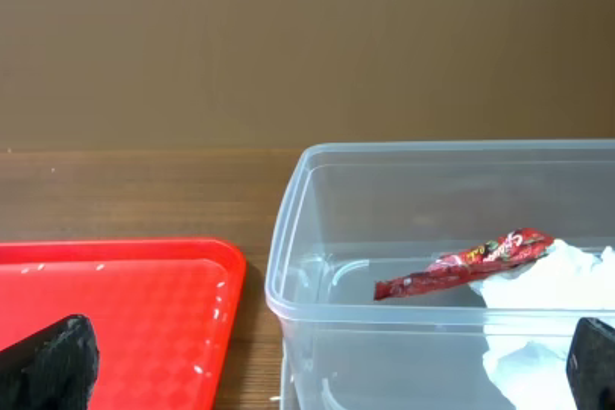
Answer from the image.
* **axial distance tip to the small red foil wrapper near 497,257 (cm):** 23.0
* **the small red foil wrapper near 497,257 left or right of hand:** right
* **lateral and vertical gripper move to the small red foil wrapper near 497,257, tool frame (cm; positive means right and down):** (12.0, 14.6)
